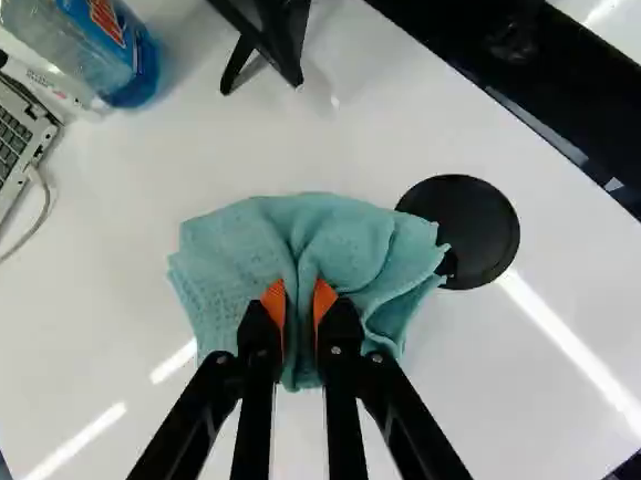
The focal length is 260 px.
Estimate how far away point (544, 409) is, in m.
0.17
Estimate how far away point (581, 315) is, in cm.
17.4
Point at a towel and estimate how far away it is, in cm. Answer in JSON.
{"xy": [353, 232], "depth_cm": 16.2}
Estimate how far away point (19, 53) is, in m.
0.21
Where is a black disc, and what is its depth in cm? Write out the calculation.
Pixel: (467, 228)
Edges: (436, 176), (495, 278)
Span in the image = sqrt((495 - 436)^2 + (278 - 176)^2) = 118 px
True span ≈ 8.7 cm
Distance from the camera = focal length * true span / span in the image = 260 * 8.7 / 118 = 19.2 cm
